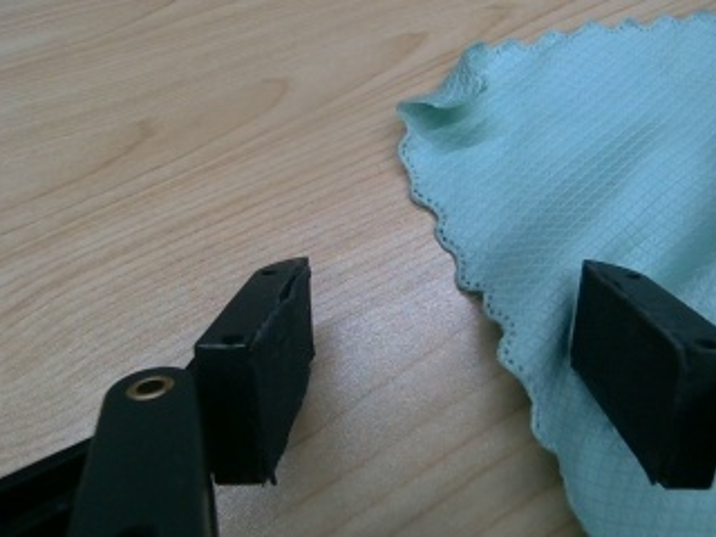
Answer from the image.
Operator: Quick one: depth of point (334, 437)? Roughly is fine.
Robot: 10 centimeters
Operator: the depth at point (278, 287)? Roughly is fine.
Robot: 8 centimeters
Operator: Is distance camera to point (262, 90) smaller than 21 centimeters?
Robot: yes
